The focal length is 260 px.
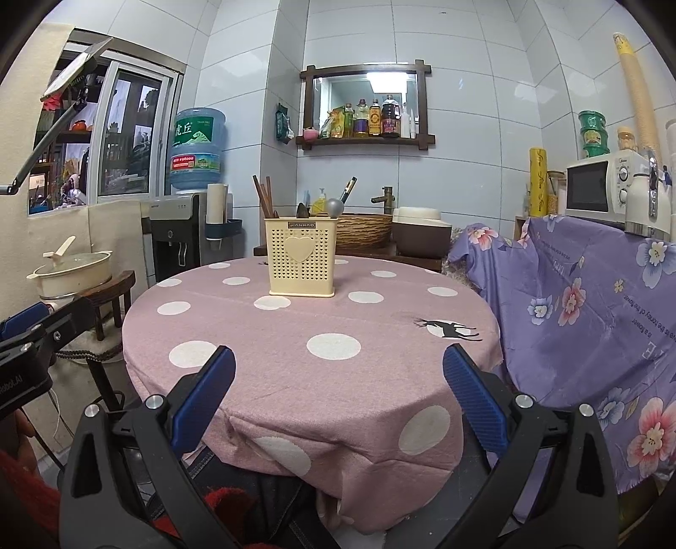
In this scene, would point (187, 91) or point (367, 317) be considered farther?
point (187, 91)

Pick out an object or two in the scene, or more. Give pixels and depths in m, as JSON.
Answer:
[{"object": "round table", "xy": [321, 380], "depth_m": 0.262}, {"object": "spoon", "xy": [335, 208], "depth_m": 0.509}]

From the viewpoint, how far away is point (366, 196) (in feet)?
4.602

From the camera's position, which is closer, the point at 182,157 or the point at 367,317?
the point at 367,317

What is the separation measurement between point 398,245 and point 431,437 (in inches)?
31.93

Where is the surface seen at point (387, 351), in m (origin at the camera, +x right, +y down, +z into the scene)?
(0.063, 0.102, 0.322)

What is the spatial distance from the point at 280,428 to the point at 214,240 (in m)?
0.978

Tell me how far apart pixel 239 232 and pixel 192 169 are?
371 millimetres

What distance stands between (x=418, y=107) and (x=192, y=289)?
1380 mm

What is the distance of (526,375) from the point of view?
624 millimetres

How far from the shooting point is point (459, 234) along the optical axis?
0.967 metres

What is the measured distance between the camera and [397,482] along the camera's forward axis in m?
0.232

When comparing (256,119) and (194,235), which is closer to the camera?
(194,235)

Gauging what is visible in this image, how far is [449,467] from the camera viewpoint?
10.21 inches

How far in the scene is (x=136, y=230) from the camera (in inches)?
36.60

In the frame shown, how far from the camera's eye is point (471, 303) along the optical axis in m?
0.496

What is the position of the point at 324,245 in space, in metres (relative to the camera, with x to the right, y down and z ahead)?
(-0.027, -0.053, 0.495)

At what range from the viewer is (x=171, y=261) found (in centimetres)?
103.6
